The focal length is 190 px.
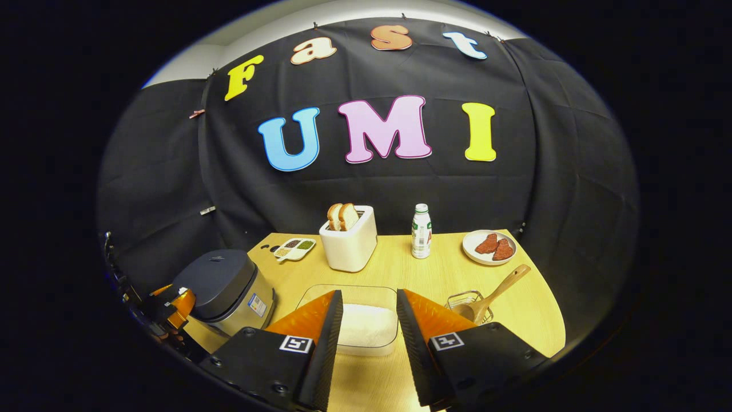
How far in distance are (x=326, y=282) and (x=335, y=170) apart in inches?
20.48

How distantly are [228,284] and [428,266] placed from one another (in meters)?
0.545

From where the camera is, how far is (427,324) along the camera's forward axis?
8.6 cm

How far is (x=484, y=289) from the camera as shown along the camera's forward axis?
0.382 m

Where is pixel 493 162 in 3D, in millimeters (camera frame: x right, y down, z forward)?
(584, -256, 679)

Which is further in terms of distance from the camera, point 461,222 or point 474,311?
point 461,222

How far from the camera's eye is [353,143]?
2.373 feet

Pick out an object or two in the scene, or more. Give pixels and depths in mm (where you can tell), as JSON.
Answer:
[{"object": "small bottle", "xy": [420, 231], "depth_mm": 547}, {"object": "rice cooker", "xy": [223, 282], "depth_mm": 258}, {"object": "wooden spoon", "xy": [497, 292], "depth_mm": 251}, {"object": "wooden table", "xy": [434, 281], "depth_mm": 471}, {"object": "white toaster", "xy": [348, 241], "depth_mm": 506}, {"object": "wire chopstick holder", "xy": [465, 300]}]

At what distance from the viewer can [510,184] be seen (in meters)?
0.701

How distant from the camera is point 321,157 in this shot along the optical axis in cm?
75.7

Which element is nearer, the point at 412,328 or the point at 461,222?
the point at 412,328

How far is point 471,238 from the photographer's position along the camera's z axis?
0.611 m

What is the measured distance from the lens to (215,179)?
2.369 ft

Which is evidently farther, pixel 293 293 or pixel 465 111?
pixel 465 111

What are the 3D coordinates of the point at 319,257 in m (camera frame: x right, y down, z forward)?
(-0.176, 0.196, 0.649)

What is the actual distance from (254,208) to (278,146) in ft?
1.242

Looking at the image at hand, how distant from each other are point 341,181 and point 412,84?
1.950 feet

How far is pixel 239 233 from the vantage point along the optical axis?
0.845 m
